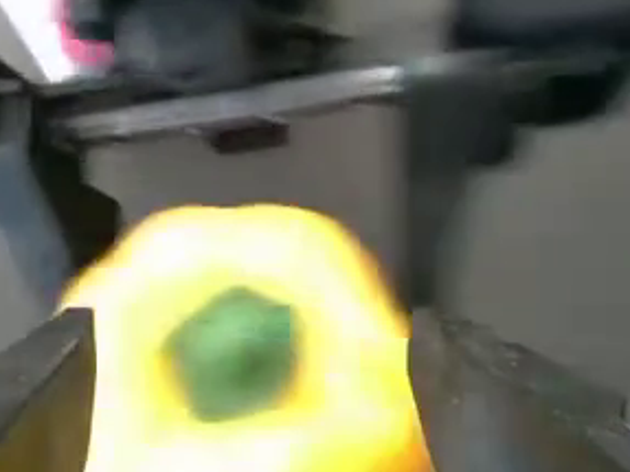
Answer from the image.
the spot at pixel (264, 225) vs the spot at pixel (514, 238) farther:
The spot at pixel (514, 238)
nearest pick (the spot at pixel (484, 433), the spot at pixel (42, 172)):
The spot at pixel (484, 433)
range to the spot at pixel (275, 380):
5.2in
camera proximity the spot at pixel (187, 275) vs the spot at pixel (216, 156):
The spot at pixel (187, 275)
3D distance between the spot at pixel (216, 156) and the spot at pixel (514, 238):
5.9in
